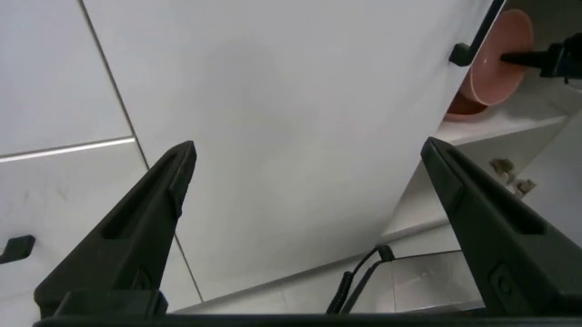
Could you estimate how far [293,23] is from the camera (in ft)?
0.795

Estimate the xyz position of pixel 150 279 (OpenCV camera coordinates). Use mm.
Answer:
(-39, 32, 84)

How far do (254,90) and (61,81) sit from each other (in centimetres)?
14.8

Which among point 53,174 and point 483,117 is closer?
point 53,174

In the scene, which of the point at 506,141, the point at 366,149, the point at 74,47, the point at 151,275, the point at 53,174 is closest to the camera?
the point at 151,275

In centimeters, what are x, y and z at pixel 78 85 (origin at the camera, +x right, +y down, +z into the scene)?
(-15.9, -6.2, 22.4)

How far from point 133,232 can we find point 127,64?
18.9 centimetres

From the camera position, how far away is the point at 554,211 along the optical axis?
633mm

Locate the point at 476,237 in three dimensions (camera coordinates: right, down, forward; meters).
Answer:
(0.061, 0.022, 0.094)

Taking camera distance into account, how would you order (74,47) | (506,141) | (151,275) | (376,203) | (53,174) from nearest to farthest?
(151,275)
(74,47)
(53,174)
(376,203)
(506,141)

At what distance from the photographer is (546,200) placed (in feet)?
2.102

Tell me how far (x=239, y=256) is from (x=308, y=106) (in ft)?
0.964

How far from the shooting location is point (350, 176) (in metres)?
0.431

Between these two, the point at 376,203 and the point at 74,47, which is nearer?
the point at 74,47

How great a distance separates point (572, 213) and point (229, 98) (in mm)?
747

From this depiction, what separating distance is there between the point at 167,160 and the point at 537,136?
0.776m

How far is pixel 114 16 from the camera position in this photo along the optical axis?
199mm

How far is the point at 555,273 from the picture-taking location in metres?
0.068

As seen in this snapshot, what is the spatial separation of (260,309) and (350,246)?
24.1 cm

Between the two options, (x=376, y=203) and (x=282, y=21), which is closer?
(x=282, y=21)

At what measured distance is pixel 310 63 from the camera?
10.83 inches

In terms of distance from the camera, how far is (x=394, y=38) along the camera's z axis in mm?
287

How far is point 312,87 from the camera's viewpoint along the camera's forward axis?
0.295 meters
